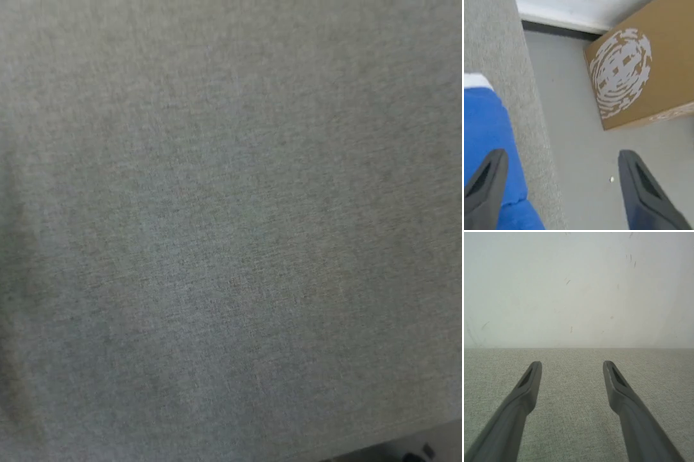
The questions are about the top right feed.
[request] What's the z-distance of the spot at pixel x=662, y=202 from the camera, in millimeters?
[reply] 81 millimeters
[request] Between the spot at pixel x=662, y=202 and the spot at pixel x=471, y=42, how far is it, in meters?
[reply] 0.195 meters
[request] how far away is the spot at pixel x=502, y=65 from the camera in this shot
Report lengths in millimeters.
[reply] 237 millimeters
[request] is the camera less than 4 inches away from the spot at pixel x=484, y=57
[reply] no
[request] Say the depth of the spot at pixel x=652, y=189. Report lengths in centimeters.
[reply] 8.7 centimeters
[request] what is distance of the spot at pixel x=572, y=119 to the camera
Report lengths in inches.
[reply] 30.3 inches
